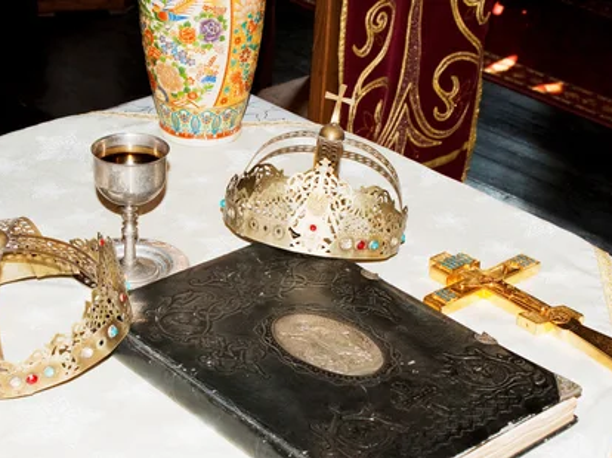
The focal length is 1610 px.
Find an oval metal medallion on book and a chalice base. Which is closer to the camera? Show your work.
Oval metal medallion on book: pixel (328, 344), depth: about 132.2 cm
Chalice base: pixel (151, 262), depth: about 148.7 cm
Compare the depths: 132.2 < 148.7
Closer: oval metal medallion on book
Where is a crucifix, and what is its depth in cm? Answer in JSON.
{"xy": [527, 306], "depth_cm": 144.3}
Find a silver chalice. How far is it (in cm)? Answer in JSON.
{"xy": [133, 191], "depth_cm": 140.9}
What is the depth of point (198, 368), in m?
1.282
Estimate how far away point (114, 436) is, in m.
1.274
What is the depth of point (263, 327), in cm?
133.5
